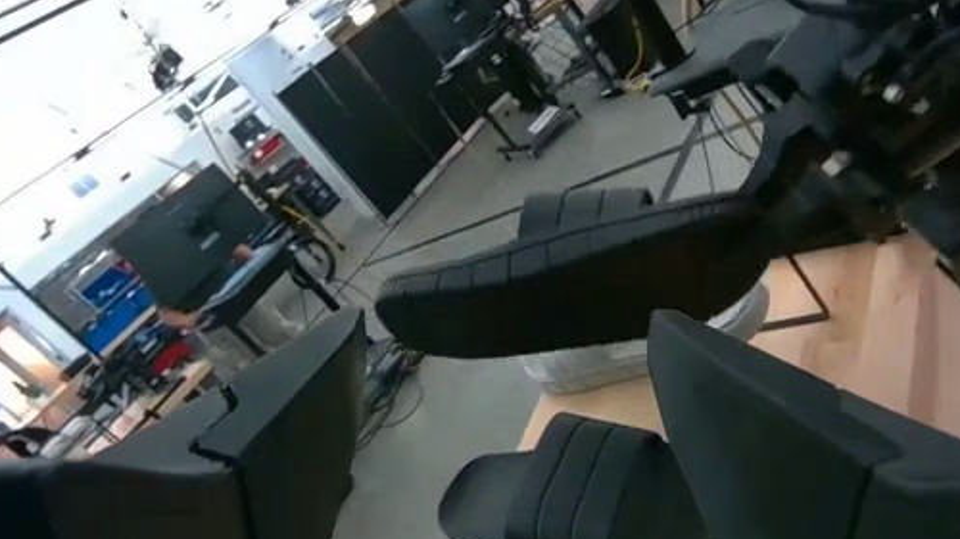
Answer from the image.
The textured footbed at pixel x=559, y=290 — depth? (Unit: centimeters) Estimated at 37.7 centimeters.
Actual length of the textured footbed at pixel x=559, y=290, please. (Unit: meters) Estimated 0.230 meters.
